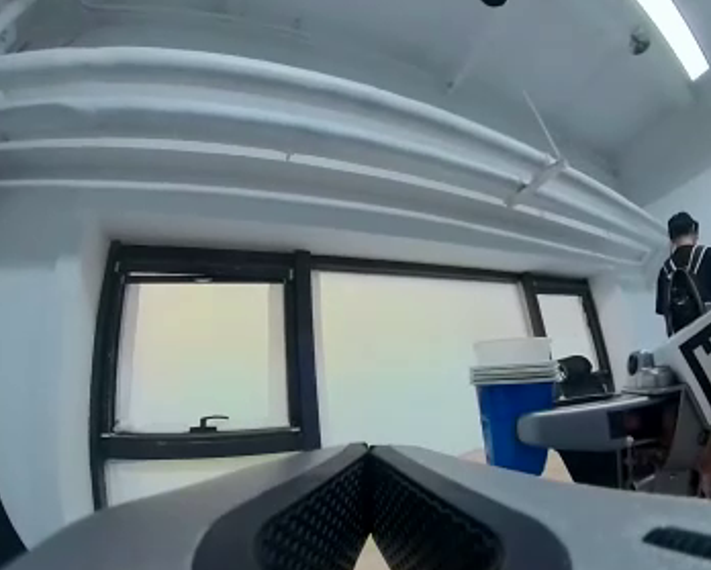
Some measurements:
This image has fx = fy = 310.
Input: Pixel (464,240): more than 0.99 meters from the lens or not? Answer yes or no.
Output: yes
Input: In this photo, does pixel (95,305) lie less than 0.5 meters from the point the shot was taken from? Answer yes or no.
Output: no
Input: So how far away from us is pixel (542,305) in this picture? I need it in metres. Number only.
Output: 2.17
